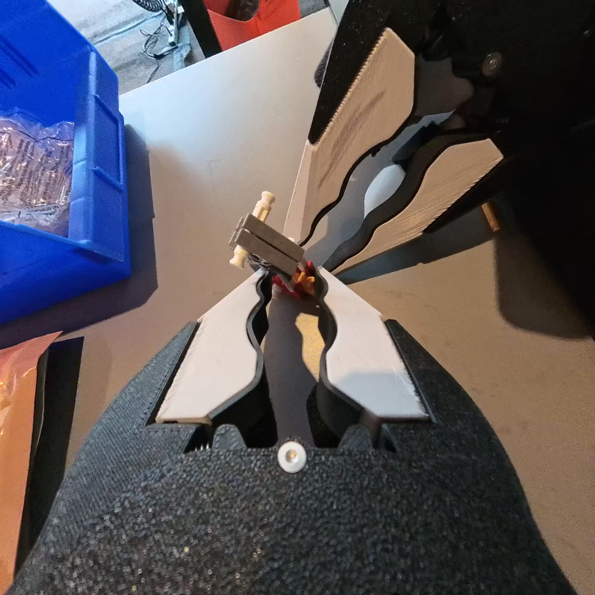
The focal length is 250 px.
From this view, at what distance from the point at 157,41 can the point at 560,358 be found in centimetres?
250.7

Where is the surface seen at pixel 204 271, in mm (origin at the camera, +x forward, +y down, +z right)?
(184, -19, -68)

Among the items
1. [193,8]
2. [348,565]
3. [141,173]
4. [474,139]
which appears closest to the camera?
[348,565]

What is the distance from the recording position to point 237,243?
95 mm

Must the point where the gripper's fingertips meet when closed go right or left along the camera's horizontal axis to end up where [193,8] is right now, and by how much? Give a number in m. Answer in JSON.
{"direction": "left", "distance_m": 0.395}

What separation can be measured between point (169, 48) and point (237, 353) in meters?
2.290

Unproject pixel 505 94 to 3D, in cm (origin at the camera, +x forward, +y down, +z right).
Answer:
(8.8, -7.2, 7.4)

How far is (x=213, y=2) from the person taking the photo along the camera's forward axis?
3.914 ft

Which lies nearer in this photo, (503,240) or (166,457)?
(166,457)

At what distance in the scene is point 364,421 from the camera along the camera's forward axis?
0.064 m

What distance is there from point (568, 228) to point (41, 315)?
0.357 metres

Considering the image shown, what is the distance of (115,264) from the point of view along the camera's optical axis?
0.573ft

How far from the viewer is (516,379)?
0.413ft

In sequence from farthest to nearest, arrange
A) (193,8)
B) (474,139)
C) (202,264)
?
(193,8) → (202,264) → (474,139)

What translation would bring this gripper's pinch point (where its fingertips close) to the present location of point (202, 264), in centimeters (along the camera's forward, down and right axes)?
(3.4, -0.9, -7.1)

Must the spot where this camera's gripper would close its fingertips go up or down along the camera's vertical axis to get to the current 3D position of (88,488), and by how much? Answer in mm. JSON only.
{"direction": "down", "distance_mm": 54}

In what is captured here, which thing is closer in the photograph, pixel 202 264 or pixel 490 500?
pixel 490 500

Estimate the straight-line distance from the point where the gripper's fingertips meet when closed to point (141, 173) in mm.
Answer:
190

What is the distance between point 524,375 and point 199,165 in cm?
26.8

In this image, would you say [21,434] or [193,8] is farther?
[193,8]

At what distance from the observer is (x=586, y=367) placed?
4.79 inches

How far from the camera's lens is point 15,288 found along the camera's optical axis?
163mm

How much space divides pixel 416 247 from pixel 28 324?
300 millimetres

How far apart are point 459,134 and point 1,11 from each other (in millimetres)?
326

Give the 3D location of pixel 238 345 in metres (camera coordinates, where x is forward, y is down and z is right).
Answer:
(0.083, 0.016, -0.020)

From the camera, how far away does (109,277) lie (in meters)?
0.185

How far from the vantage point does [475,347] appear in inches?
5.27
